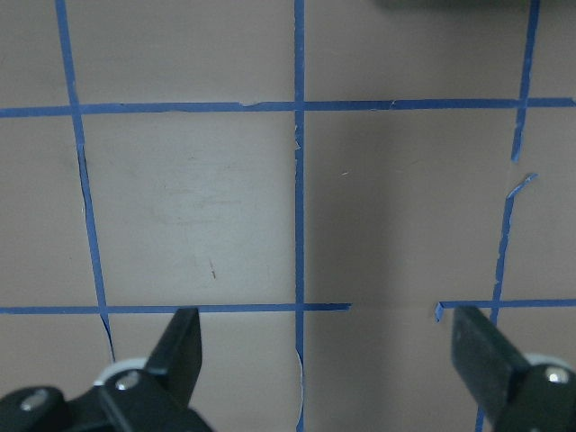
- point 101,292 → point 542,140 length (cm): 53.3
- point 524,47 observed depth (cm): 43.3
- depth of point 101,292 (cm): 50.2
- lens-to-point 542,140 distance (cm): 45.9
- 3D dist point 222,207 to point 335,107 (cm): 16.5
